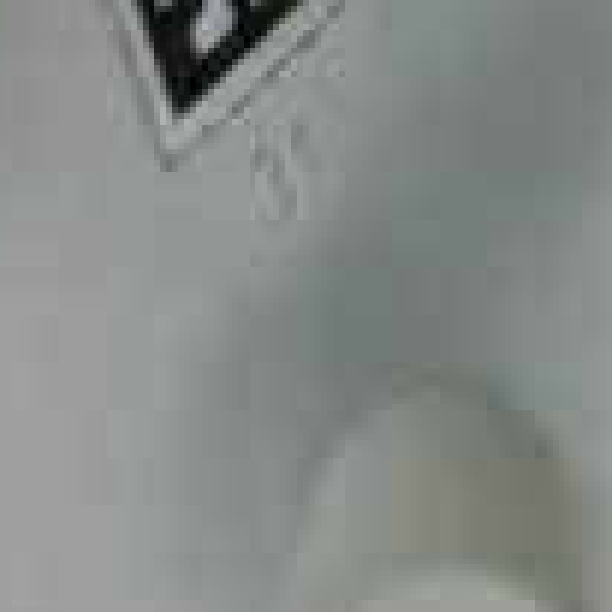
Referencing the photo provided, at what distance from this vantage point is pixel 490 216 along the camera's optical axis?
12.0 centimetres

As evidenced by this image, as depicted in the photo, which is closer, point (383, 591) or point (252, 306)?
point (383, 591)

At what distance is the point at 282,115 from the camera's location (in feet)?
0.39

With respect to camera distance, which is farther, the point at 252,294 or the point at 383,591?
the point at 252,294

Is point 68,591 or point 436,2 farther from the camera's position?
point 68,591

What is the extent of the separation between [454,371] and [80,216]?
0.05m

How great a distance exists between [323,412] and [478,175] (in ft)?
0.09

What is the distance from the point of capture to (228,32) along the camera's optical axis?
4.63 inches

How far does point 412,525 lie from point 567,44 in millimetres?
39

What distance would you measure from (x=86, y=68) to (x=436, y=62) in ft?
0.14

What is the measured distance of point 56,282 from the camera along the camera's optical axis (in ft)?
0.41

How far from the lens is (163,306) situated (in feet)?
0.41

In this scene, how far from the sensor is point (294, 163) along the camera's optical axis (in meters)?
0.12

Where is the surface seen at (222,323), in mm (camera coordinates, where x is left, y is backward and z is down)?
(11, -126, 1)

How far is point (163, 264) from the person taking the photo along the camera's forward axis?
4.91 inches

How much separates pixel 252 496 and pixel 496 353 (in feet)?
0.12

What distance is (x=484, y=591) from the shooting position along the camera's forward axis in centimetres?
10.3

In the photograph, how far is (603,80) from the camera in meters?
0.12

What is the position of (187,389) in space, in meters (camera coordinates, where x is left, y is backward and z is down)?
(0.016, -0.128, 0.006)

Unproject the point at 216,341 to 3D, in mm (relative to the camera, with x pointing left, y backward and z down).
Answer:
(12, -126, 3)
